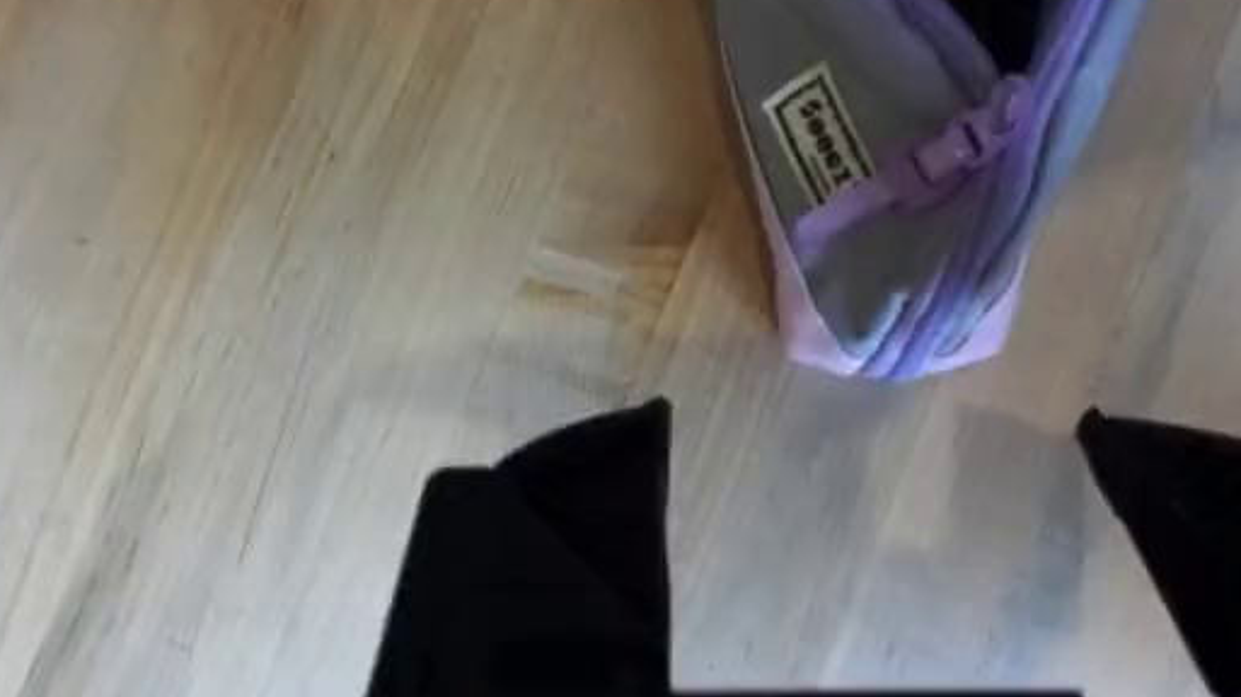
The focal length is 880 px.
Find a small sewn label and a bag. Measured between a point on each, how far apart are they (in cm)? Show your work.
Small sewn label: at (809, 114), depth ≈ 24.1 cm
Bag: at (915, 146), depth ≈ 22.1 cm
Offset in the image plane ≈ 2.8 cm
Depth offset = 24.1 - 22.1 = 2.0 cm
Straight-line distance = √(offset in the image plane² + depth offset²) = √(2.8² + 2.0²) = 3.4 cm
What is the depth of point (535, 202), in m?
0.28
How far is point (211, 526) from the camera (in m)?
0.28
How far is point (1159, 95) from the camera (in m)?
0.29
